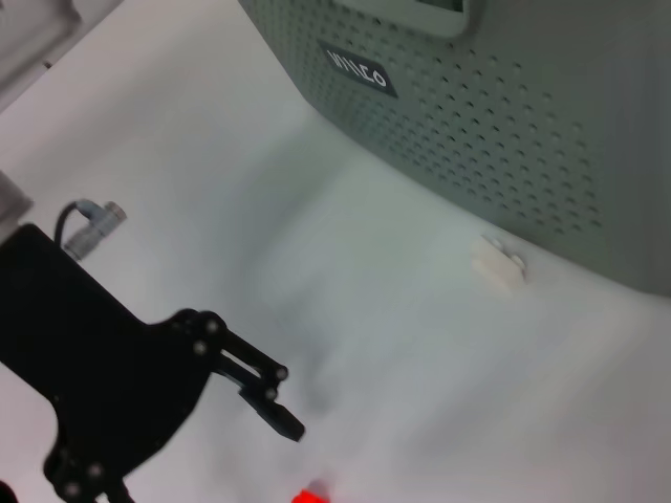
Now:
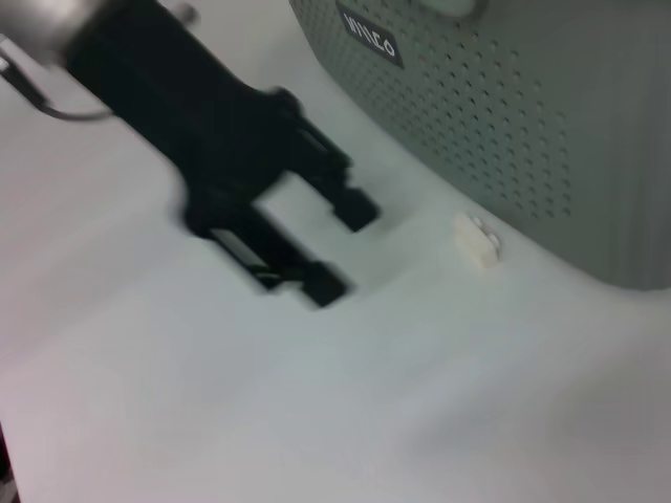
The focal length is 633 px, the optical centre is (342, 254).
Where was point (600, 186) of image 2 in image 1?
[629, 193]
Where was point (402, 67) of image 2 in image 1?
[395, 97]
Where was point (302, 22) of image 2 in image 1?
[285, 64]
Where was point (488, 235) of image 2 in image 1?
[511, 257]
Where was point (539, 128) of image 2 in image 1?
[554, 141]
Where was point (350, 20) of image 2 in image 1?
[335, 56]
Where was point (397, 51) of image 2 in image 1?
[389, 81]
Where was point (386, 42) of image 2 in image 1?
[375, 73]
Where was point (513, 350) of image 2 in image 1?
[557, 378]
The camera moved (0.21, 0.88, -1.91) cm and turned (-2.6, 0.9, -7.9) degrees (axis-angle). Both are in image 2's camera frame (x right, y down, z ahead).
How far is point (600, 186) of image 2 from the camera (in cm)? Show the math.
Match in image 1: (629, 193)
Lens distortion: small
Without the rotation = (629, 193) rotated by (2.6, -0.9, 7.9) degrees = (626, 204)
Shift in x = 626 - 600 = 26 px
Pixels from centre = 626 - 342 = 284 px
Depth = (focal length * move right - pixels from centre * move ahead) / shift = (633 * 0.21 - 284 * (-1.91)) / 26 = (132.93 - (-542.44)) / 26 = 675.37 / 26 = 26.0 cm
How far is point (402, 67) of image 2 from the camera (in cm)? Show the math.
Match in image 1: (395, 97)
Lens distortion: small
Without the rotation = (395, 97) rotated by (2.6, -0.9, 7.9) degrees = (409, 75)
Shift in y = 75 - 67 = 8 px, too small to triangulate
Depth ~ 32.2 cm
